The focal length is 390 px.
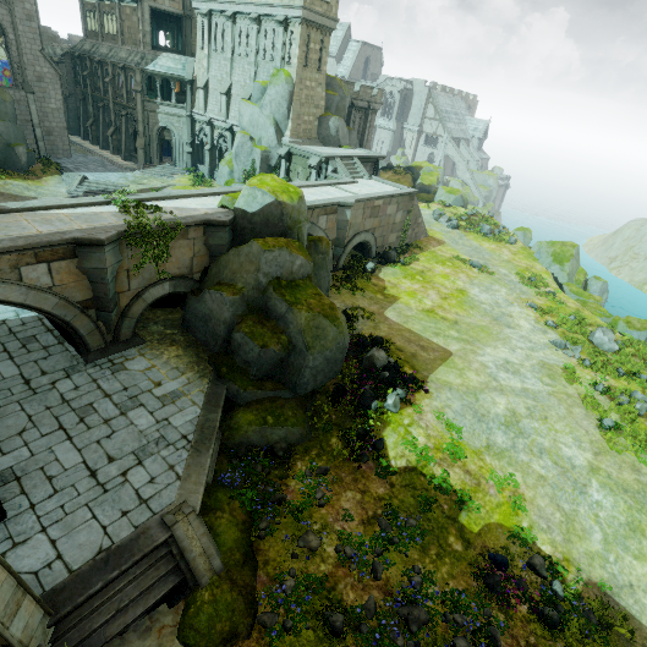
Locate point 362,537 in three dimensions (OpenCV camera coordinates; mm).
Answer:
(1248, 6609, 12421)

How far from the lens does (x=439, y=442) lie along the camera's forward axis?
1517cm

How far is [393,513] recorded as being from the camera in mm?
13174

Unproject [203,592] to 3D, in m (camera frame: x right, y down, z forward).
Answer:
(-3.04, 6.88, 10.54)

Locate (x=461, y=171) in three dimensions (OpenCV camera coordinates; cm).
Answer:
(2411, -2643, 6575)

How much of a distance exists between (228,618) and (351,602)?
3230mm

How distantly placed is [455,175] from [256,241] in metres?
67.5

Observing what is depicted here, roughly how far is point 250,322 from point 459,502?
10103 millimetres

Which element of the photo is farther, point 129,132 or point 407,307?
point 129,132

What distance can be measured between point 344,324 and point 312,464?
17.7 feet

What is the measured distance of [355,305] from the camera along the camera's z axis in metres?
22.7

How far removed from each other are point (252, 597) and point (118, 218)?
561 inches

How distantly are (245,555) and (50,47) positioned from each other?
230 ft

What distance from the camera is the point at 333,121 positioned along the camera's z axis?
3375 cm

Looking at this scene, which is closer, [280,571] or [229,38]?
[280,571]

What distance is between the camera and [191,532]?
11036mm

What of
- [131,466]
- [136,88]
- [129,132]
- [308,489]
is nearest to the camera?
[131,466]

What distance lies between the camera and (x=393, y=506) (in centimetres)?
1337

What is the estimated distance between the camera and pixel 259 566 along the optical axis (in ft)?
37.5

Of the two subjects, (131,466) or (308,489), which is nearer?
(131,466)

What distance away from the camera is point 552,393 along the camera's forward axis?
18.2 metres

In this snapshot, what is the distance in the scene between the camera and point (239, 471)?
13907mm

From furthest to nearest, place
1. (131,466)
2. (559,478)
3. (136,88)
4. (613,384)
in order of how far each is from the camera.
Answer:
1. (136,88)
2. (613,384)
3. (559,478)
4. (131,466)
